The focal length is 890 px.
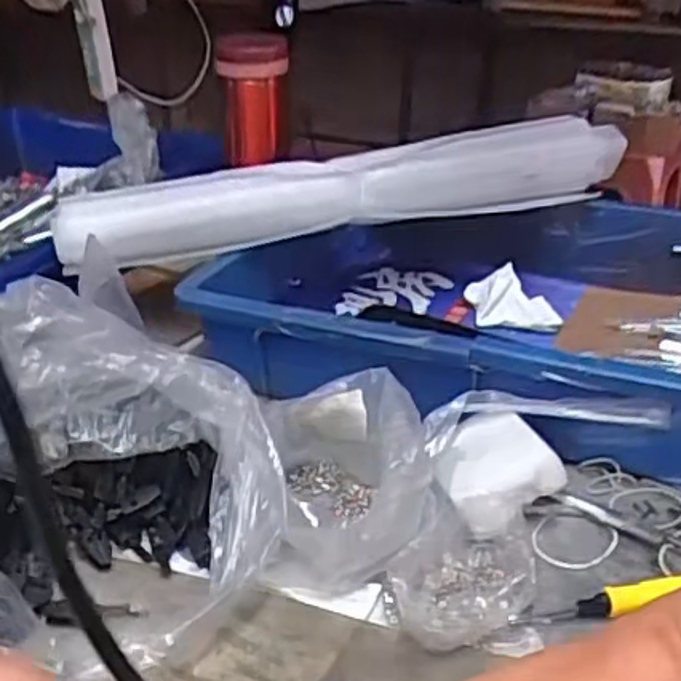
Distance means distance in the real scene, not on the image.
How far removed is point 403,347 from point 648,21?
135.5 cm

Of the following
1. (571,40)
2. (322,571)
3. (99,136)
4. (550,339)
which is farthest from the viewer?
(571,40)

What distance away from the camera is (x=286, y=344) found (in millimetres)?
582

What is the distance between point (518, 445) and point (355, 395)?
97 millimetres

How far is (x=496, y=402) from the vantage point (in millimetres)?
527

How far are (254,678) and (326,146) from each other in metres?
2.259

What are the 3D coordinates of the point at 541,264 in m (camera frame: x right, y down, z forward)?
(0.162, -0.058, 0.745)

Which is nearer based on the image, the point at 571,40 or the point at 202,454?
the point at 202,454

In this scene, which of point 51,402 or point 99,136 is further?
point 99,136

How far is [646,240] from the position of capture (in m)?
0.710

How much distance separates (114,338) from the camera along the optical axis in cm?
48.4

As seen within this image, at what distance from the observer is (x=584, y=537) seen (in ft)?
1.600

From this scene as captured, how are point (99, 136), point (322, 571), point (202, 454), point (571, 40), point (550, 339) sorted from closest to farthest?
point (322, 571)
point (202, 454)
point (550, 339)
point (99, 136)
point (571, 40)

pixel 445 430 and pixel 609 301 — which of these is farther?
pixel 609 301

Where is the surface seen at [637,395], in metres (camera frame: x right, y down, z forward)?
(0.163, 0.032, 0.498)

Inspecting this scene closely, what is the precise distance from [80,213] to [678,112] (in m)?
1.195

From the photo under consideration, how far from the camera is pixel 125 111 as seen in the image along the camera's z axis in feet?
2.701

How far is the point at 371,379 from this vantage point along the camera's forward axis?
1.723 ft

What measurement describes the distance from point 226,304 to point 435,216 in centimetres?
18.9

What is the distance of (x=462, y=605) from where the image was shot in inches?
17.05

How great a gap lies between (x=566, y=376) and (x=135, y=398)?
0.783 ft

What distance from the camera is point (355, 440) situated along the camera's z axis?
551 millimetres

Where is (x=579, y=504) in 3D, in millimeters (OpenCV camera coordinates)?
(136, 94, 504)
